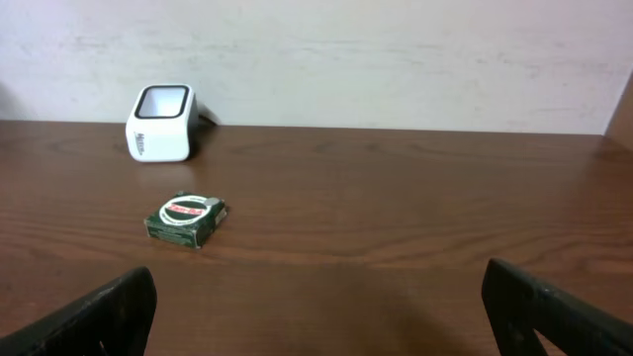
Would you say the small green box @ (183, 222) is wider than 20 cm? Answer in JSON.
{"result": false}
